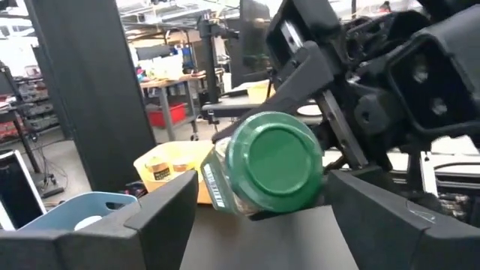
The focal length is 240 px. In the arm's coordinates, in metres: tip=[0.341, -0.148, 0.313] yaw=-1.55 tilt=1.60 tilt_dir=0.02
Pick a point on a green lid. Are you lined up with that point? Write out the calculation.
Green lid: at (274, 151)
Going straight down, the gripper lands at: (264, 179)
Gap right in the picture: about 0.005 m
Gap up in the picture: about 0.005 m
Picture right, in the arm's axes = (cos(yaw), sin(yaw)) = (cos(-1.55), sin(-1.55)) = (0.021, -1.000)
Picture up, in the arm's axes = (-sin(yaw), cos(yaw)) = (1.000, 0.021)
Move = gap right * picture right + gap up * picture up = 0.005 * (0.021, -1.000) + 0.005 * (1.000, 0.021) = (0.005, -0.005) m
Target = tip + move = (0.341, -0.148) + (0.005, -0.005) = (0.346, -0.153) m
Distance to move = sqrt(0.005^2 + (-0.005)^2) = 0.007 m
Lined up (within 0.02 m)? 0.007 < 0.02, so yes
